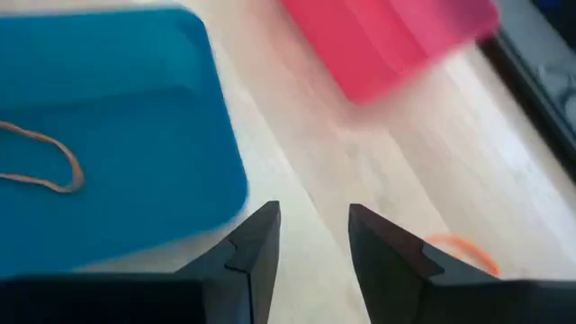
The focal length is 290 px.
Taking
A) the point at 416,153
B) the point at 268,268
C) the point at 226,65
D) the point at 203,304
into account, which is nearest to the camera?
the point at 203,304

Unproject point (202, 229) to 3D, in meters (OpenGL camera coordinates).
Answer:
(-0.058, -0.044, -0.195)

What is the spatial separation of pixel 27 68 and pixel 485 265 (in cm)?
36.3

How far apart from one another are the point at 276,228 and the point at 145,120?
0.161 metres

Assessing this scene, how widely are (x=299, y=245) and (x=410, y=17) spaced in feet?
0.803

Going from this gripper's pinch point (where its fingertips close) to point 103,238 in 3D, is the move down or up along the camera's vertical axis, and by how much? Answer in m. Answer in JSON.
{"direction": "down", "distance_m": 0.028}

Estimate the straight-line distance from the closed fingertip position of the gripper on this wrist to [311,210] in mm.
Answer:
111

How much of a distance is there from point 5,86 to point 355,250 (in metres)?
0.231

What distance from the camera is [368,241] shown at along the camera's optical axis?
3.31 inches

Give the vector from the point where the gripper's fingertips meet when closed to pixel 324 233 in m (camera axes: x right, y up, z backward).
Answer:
(0.015, -0.033, -0.107)

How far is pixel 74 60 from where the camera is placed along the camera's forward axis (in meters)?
0.190

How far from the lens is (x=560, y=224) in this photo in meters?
0.270

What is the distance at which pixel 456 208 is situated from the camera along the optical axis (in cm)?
24.9

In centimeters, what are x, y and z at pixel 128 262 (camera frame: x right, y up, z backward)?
(-10.1, -6.2, -18.2)

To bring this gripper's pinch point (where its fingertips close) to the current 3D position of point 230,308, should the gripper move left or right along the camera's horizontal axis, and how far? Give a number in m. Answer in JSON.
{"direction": "left", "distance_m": 0.020}

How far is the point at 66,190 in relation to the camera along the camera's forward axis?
0.181 metres

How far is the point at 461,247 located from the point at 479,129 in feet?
0.385

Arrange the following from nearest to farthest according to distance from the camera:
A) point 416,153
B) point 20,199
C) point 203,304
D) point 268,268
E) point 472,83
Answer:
1. point 203,304
2. point 268,268
3. point 20,199
4. point 416,153
5. point 472,83

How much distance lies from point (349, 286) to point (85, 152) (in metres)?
0.203

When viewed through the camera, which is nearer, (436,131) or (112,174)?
(112,174)

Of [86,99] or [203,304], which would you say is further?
[86,99]

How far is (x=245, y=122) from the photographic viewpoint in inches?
8.88

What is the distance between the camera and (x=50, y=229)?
17.4cm

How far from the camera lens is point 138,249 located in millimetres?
184

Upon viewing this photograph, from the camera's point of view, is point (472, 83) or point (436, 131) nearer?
point (436, 131)

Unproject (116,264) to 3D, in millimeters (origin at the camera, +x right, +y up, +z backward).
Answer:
(-107, -62, -180)

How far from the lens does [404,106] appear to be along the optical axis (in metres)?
0.266
